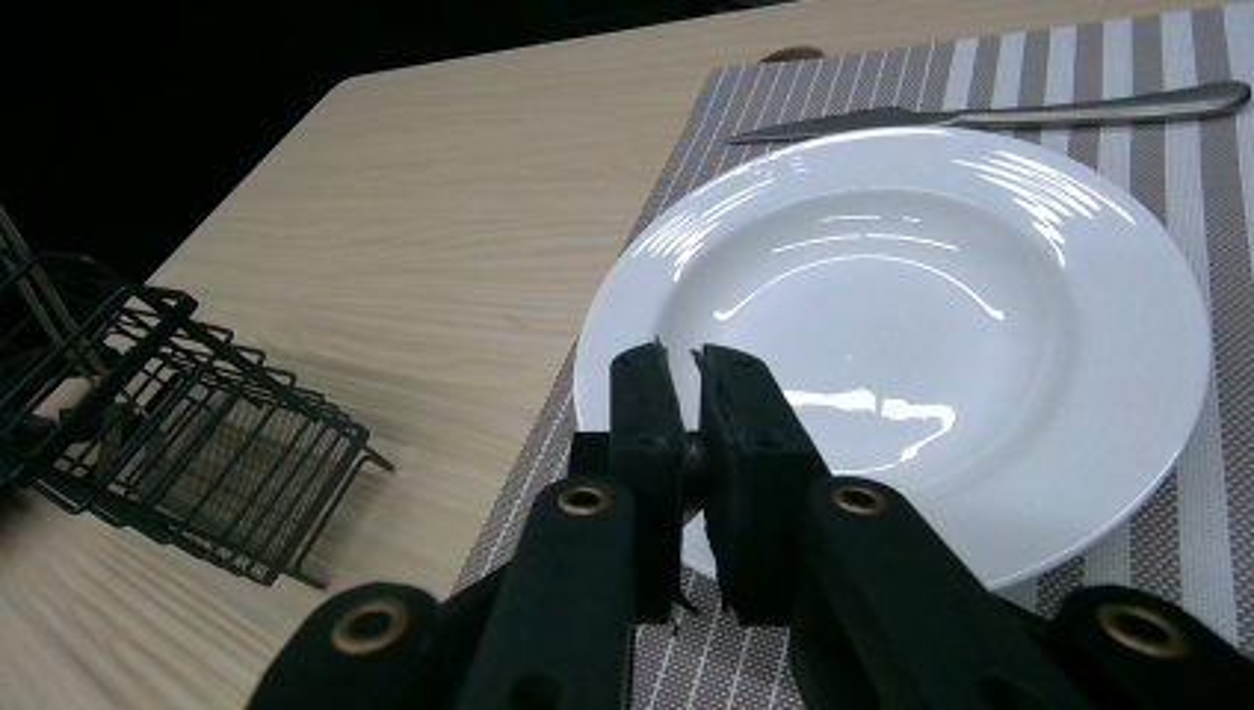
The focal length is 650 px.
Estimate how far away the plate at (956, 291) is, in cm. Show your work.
True size ≈ 21.1 cm
Opposite edges: (651, 225), (1188, 435)
Apparent size = √((1188 - 651)² + (435 - 225)²) = 577 px
Distance = focal length · true size / apparent size = 650 · 21.1 / 577 = 23.8 cm
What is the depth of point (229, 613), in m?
0.31
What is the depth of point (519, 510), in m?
0.28
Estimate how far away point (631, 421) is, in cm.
8.4
